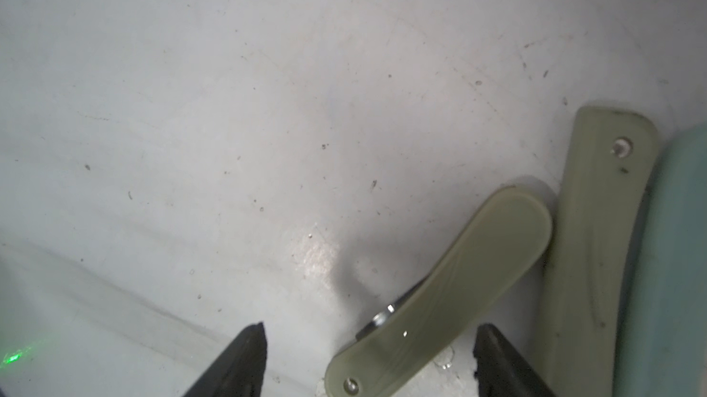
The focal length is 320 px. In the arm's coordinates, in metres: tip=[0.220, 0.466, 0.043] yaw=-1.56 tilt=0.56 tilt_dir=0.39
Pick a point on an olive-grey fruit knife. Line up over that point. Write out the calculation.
Olive-grey fruit knife: at (440, 305)
Spot straight below the gripper: (385, 313)
Gap right in the image ≈ 0.019 m
Gap up in the image ≈ 0.005 m
Image right, in the arm's axes = (cos(yaw), sin(yaw)) = (cos(-1.56), sin(-1.56)) = (0.011, -1.000)
Image up, in the arm's axes = (-sin(yaw), cos(yaw)) = (1.000, 0.011)
Move = gap right * image right + gap up * image up = 0.019 * (0.011, -1.000) + 0.005 * (1.000, 0.011) = (0.005, -0.019) m
New position = tip + move = (0.220, 0.466) + (0.005, -0.019) = (0.225, 0.447) m
Length of the move = sqrt(0.005^2 + (-0.019)^2) = 0.01965 m
Lined up before the move (within 0.02 m)? 0.01965 < 0.02, so yes
